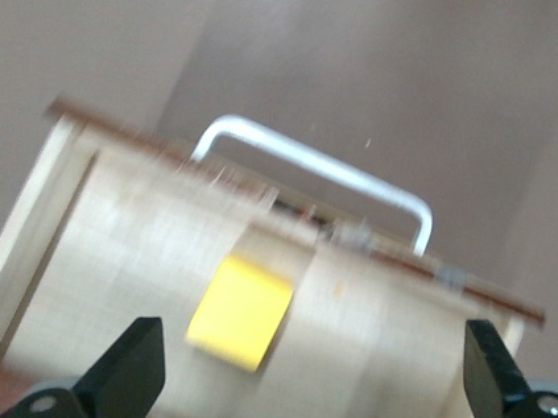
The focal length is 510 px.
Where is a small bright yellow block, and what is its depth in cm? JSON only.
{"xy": [238, 318], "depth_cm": 31.2}
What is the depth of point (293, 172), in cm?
48.9
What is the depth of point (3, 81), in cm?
46.5
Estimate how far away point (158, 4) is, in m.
0.480
